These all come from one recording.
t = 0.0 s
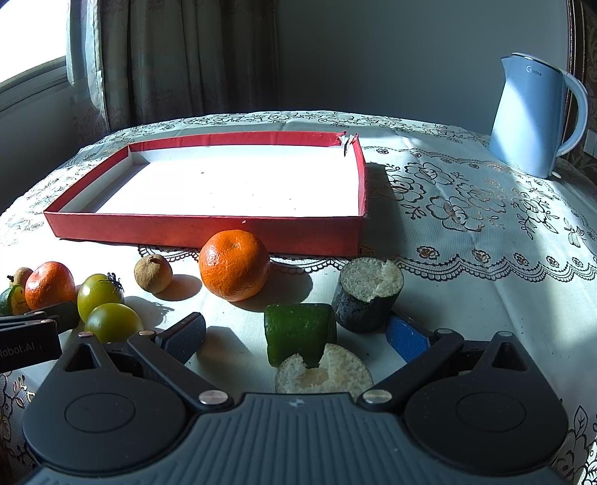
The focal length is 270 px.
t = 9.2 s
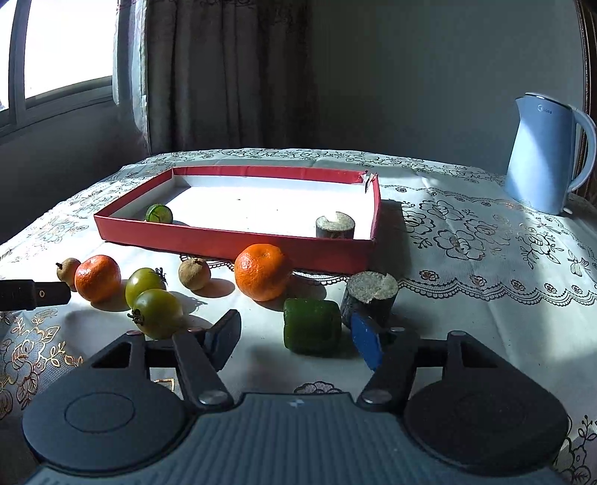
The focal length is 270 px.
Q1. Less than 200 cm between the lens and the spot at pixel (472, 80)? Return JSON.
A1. {"result": true}

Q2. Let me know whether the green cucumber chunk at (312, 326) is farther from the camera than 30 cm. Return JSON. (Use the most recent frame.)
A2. {"result": false}

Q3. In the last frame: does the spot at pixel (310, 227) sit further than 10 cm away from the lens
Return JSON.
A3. {"result": true}

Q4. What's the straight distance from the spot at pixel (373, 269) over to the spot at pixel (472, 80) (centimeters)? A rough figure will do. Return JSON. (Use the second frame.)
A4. {"result_cm": 126}

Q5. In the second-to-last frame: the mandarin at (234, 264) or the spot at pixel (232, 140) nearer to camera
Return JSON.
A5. {"result": "mandarin at (234, 264)"}

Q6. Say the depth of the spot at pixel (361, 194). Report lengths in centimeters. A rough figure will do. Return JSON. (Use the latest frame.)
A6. {"result_cm": 38}

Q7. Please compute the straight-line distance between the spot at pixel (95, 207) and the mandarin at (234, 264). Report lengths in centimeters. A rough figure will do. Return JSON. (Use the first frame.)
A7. {"result_cm": 24}

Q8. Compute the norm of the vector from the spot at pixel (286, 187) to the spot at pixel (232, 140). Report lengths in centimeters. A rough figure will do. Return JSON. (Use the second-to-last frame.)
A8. {"result_cm": 12}

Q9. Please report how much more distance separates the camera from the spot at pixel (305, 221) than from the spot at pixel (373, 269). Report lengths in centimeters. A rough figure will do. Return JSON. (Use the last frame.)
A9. {"result_cm": 7}

